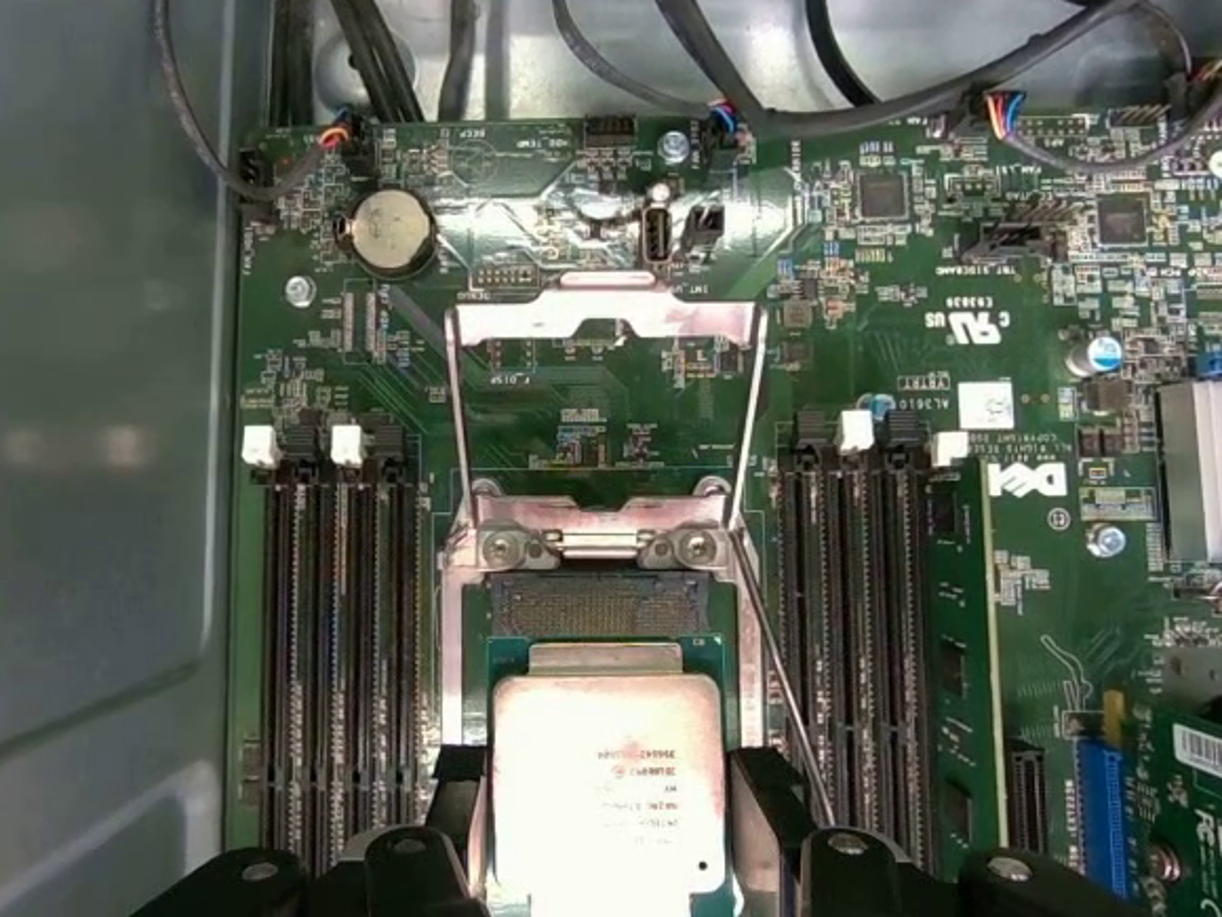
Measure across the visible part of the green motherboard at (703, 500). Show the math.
Real size ≈ 22.4 cm
Opposite edges: (236, 491), (1165, 510)
Size in the image = √((1165 − 236)² + (510 − 491)²) = 929 px
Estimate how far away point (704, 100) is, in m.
0.23
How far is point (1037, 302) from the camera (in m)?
0.20
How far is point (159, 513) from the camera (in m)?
0.18
